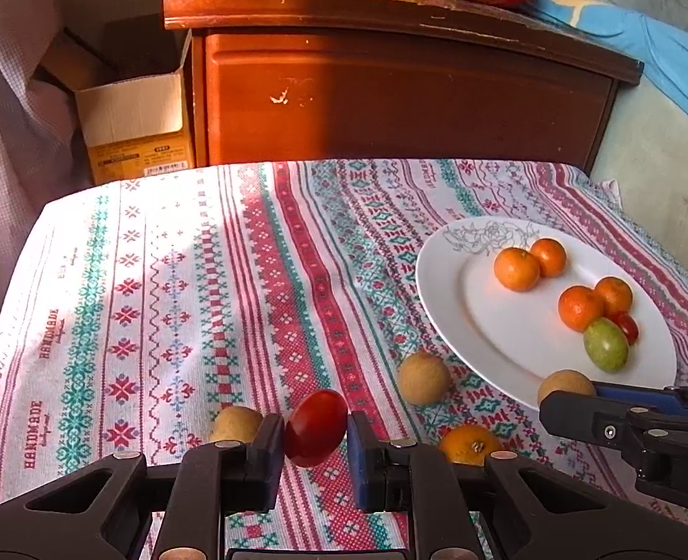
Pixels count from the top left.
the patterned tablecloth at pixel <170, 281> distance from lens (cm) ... 29.5
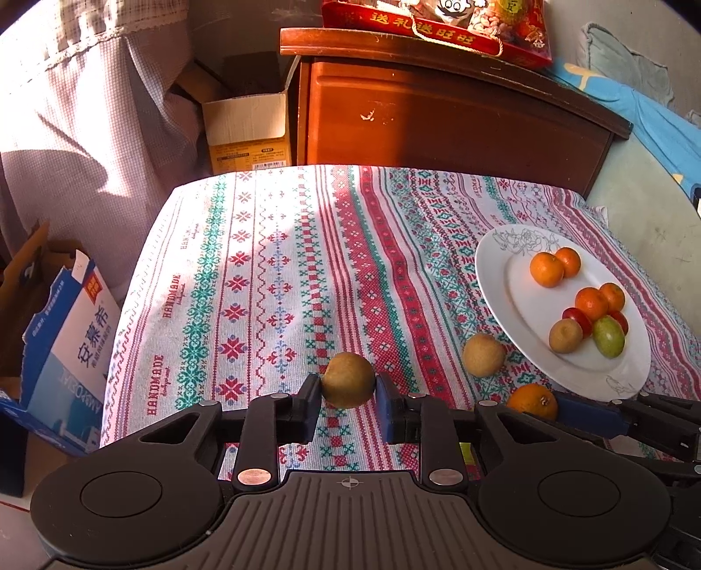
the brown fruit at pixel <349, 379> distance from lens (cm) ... 14.0
